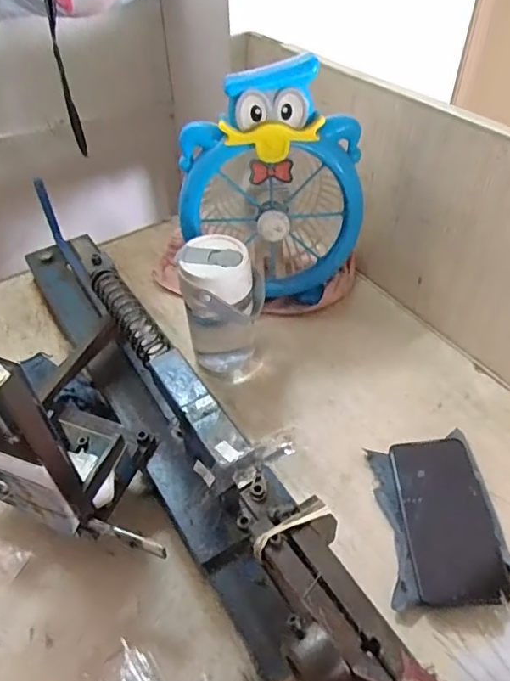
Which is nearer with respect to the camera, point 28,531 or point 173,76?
point 28,531

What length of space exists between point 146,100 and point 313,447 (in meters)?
0.880

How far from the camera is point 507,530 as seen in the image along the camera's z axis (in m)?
0.498

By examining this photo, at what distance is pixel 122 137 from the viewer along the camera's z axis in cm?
112.5

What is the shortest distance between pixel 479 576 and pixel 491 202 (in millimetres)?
366

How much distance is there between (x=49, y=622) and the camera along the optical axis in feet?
1.504

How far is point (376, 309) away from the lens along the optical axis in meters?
0.733

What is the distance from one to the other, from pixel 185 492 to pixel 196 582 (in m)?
0.084

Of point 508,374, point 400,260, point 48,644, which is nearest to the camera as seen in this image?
point 48,644

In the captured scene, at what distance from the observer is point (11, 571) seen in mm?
489

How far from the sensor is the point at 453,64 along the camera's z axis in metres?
1.435

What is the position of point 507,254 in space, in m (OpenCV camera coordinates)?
(0.269, -0.092, 0.552)

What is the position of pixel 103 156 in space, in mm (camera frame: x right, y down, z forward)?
(-330, -399, 1121)

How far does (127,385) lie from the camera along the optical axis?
60.7 cm

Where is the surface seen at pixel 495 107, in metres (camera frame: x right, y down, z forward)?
(0.720, -0.696, 1.545)

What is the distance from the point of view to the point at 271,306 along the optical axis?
722 mm

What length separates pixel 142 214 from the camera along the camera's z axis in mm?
1264

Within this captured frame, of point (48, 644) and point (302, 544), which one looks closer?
point (302, 544)

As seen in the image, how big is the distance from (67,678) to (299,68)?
607 millimetres

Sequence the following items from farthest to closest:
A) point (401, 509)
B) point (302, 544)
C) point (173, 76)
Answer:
point (173, 76) > point (401, 509) > point (302, 544)

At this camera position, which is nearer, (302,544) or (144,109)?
(302,544)

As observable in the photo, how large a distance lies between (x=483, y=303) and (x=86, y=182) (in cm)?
87.7

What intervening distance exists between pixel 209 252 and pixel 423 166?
0.898ft
